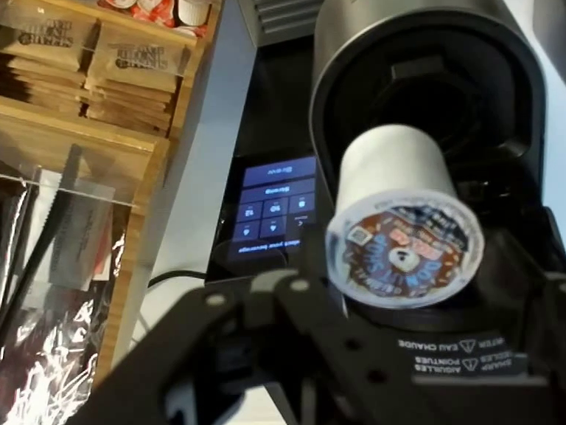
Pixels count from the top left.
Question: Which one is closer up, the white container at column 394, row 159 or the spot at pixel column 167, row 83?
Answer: The white container at column 394, row 159.

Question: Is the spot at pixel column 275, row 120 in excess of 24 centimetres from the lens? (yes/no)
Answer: Yes.

